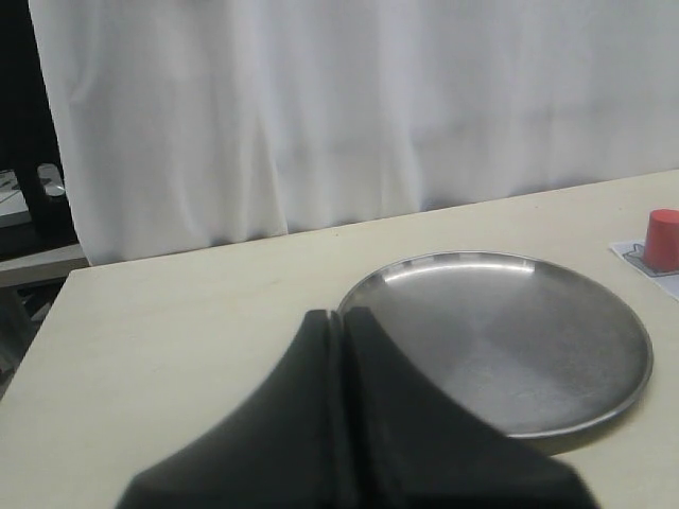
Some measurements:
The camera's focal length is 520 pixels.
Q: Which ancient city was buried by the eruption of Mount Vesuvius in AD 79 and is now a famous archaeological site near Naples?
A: Pompeii
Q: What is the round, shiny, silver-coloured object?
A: It is a metal plate or tray.
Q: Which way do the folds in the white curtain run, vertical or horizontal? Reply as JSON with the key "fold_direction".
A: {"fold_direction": "vertical"}
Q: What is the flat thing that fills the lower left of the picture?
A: It is a pale tabletop.
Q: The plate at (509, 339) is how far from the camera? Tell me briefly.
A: Somewhere near 0.440 meters.
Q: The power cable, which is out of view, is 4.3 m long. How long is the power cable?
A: The power cable is 4.3 m long.
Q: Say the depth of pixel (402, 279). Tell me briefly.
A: Estimated at 0.540 meters.
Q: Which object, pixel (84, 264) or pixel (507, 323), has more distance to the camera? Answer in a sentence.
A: Pixel (84, 264) lies farther out.
